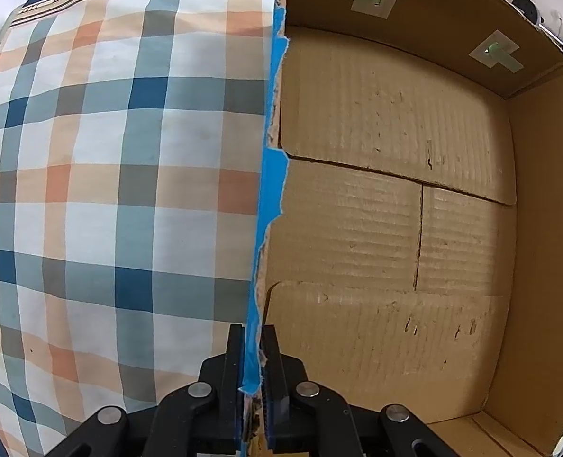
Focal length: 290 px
[request] Along the viewing direction, how far away is pixel <136, 44>? Measure in mm. Use a full sentence.
[reply] From the viewpoint of this photo, pixel <136, 44> is 191 millimetres away.
[request] How far from the camera would you say pixel <463, 168> is? Measure in mm. Use a full sentence.
[reply] Pixel <463, 168> sits 211 millimetres from the camera.
[request] Depth of pixel <148, 201> from the viewer? Measure in mm. Use a full sentence.
[reply] The camera's distance to pixel <148, 201> comes out to 189 millimetres.
[request] Judge whether pixel <110, 160> lies more than 300 millimetres away from the camera. True or false?
[reply] False
[request] is pixel <291, 299> closer than 78 millimetres to the camera
True or false?
[reply] False
[request] How far off is pixel <443, 273> from pixel <110, 160>? Measure in mm. Use a full sentence.
[reply] The distance from pixel <110, 160> to pixel <443, 273> is 271 millimetres.
[request] distance pixel <136, 44> and pixel <463, 168>
Measure in mm. Use a full sentence.
[reply] distance from pixel <136, 44> to pixel <463, 168> is roughly 295 millimetres
[request] Find the depth of pixel <107, 104>. Measure in mm. Use a full sentence.
[reply] The distance between the lens and pixel <107, 104> is 187 millimetres.
